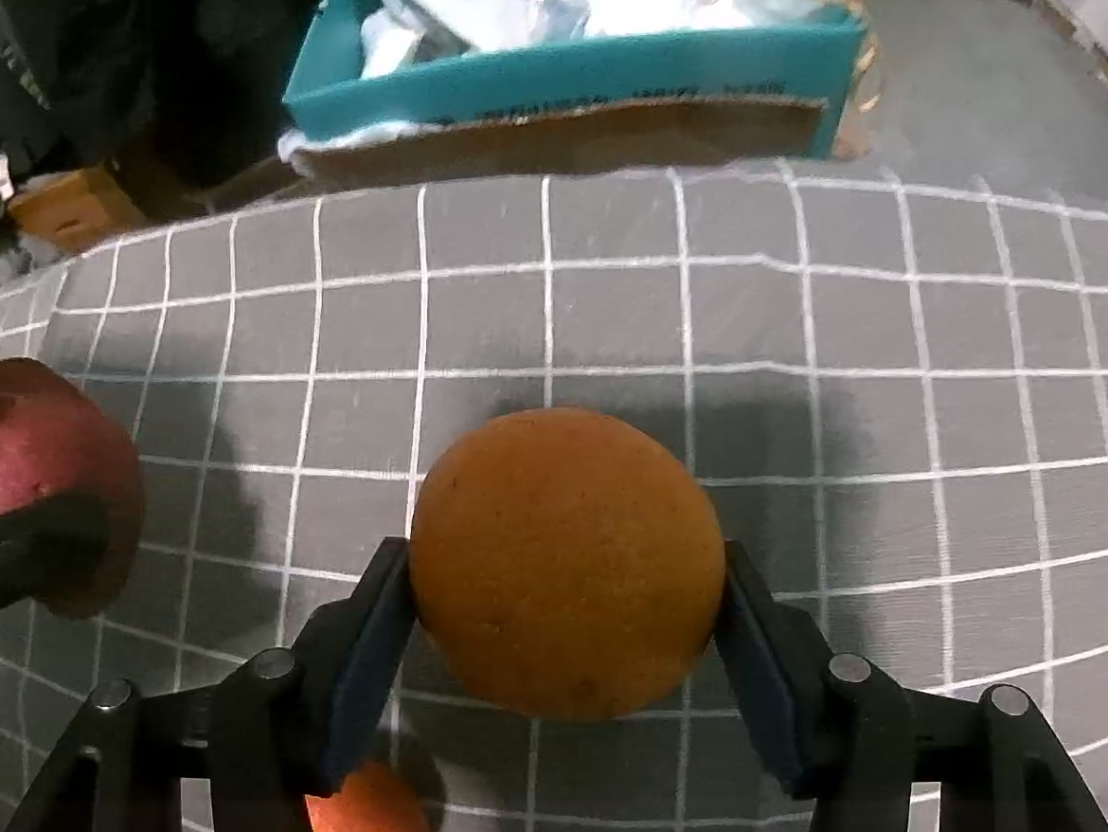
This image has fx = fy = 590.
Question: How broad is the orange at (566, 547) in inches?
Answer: The orange at (566, 547) has a width of 2.2 inches.

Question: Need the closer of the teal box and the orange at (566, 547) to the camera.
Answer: Between the teal box and the orange at (566, 547), the one that comes first in depth is the orange.

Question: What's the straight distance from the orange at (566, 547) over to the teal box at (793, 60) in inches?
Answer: The distance separating the orange at (566, 547) and the teal box at (793, 60) is roughly 12.4 inches.

